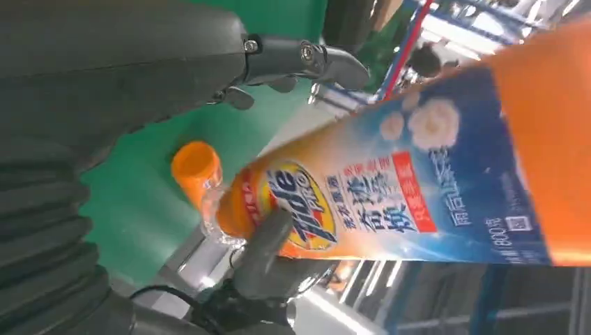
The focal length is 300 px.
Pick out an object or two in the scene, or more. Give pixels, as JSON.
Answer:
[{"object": "orange cap", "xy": [196, 167]}]

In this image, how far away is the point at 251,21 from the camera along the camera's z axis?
19.23 inches
